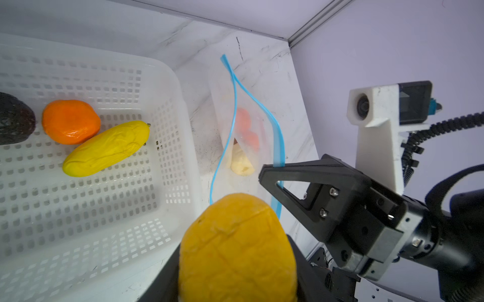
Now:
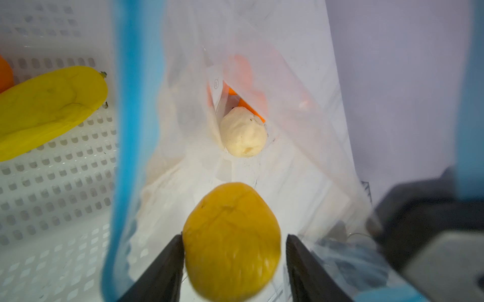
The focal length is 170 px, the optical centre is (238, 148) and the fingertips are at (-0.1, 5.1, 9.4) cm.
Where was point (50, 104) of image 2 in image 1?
[122, 142]
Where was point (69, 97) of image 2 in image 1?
[132, 139]
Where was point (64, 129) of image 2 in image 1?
[123, 157]
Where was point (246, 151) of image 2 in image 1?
[244, 170]
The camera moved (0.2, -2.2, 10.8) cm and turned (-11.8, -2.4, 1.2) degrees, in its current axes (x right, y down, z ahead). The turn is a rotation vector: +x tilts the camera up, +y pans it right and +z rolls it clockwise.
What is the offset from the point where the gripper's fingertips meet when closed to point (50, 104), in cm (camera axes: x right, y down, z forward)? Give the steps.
Match in image 1: (122, 142)
Lens distortion: small
Without the rotation = (122, 142) rotated by (11.8, 2.4, -1.2) degrees = (129, 109)
Shift in x = 129 - 50 = 79 px
Pixels from centre = 129 - 238 = -109 px
Depth = (focal length × move right - pixels from centre × move ahead) / shift = (170 × 0.2 - (-109) × 10.8) / 79 = (34 - (-1177.2)) / 79 = 1211.2 / 79 = 15.3 cm
Right of the camera ≈ -16.9 cm
Down from the camera ≈ -3.8 cm
Offset = (right, down, depth) - fingertips = (-16.9, -3.8, 15.3) - (-0.1, 5.1, 9.4) = (-16.8, -8.9, 5.9) cm
If I closed now, would that point be between the fingertips? no
